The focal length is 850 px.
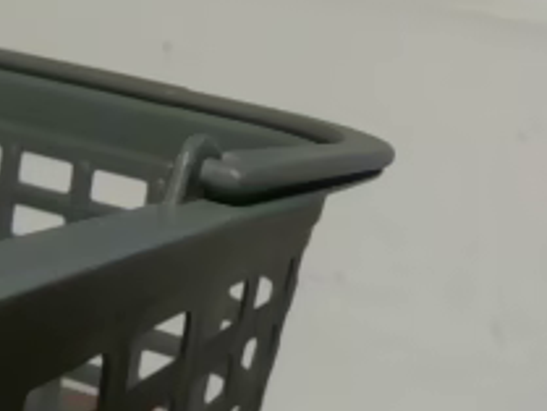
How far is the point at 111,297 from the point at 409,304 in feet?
1.675

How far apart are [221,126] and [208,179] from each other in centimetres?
16.2

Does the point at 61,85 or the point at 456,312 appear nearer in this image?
the point at 61,85

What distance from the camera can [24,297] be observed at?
0.351 feet

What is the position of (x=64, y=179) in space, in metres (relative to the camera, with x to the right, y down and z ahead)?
(-0.087, -0.010, 0.372)

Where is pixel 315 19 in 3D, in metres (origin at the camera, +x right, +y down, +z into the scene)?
(0.031, -0.130, 0.616)

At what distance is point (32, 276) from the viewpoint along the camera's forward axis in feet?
0.366

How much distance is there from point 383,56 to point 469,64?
61 mm

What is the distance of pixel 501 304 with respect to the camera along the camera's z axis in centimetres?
60.1

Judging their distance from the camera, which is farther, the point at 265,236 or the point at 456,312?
the point at 456,312

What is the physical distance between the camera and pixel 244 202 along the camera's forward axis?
0.178 m

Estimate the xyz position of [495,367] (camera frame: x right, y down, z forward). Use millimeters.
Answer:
(164, 119, 608)

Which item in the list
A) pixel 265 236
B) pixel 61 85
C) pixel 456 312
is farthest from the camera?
pixel 456 312

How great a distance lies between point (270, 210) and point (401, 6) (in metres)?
0.442

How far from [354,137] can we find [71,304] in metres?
0.174

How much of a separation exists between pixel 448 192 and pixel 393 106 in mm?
72

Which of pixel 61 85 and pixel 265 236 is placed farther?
pixel 61 85

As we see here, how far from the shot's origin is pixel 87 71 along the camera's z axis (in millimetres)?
369

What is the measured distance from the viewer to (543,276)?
589mm

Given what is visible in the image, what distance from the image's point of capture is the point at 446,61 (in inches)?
23.27

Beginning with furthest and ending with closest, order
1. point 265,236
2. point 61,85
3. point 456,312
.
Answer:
point 456,312 > point 61,85 > point 265,236

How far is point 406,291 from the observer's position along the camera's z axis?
62.1 cm

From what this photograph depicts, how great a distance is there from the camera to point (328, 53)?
616 mm
